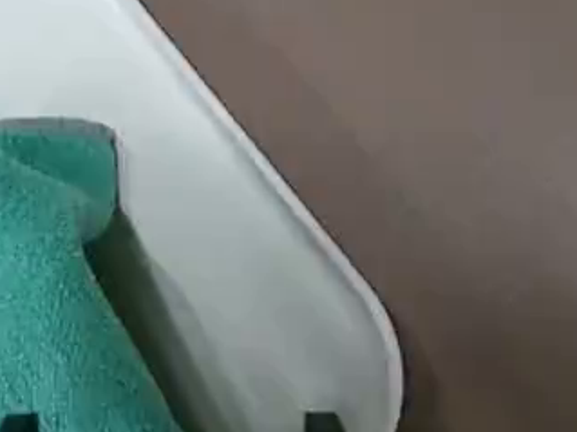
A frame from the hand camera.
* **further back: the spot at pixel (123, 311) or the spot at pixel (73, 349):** the spot at pixel (123, 311)
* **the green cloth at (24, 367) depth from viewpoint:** 16 centimetres
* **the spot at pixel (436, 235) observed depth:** 18 centimetres
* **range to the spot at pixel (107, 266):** 20 centimetres
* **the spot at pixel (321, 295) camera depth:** 18 centimetres
